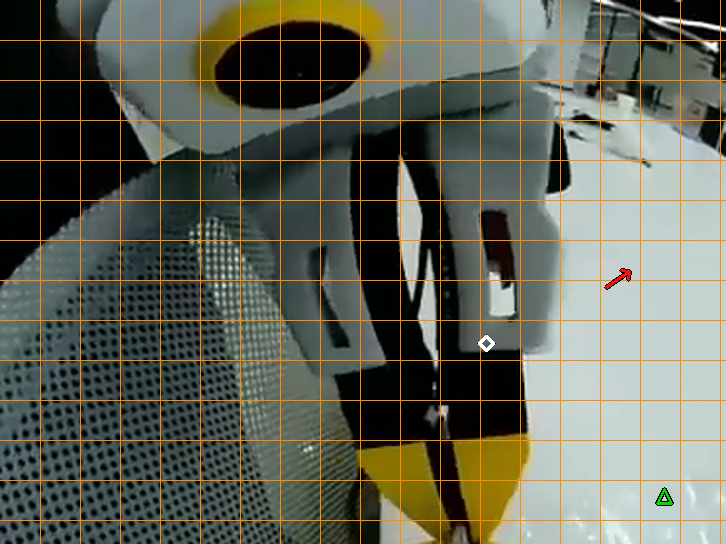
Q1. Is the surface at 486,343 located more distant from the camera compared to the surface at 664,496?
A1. No.

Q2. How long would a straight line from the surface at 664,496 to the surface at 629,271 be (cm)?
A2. Approximately 25.1 cm.

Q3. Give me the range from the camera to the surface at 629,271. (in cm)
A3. Approximately 35.2 cm.

